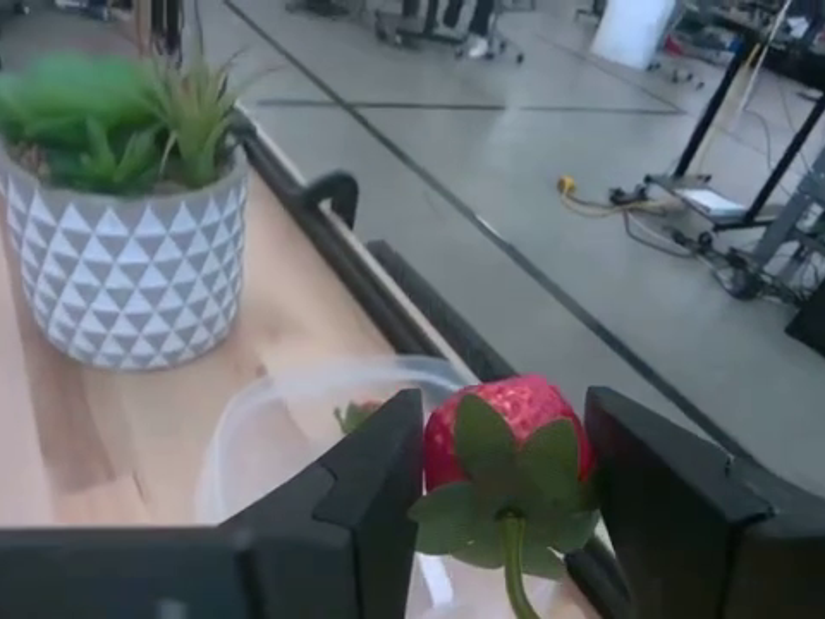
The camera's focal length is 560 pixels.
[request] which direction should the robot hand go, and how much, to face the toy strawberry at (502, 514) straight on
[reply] left by 2 mm, then down by 11 mm
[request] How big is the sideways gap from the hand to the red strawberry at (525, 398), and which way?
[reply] right by 3 mm
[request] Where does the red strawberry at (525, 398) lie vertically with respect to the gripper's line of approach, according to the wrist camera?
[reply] up by 6 mm
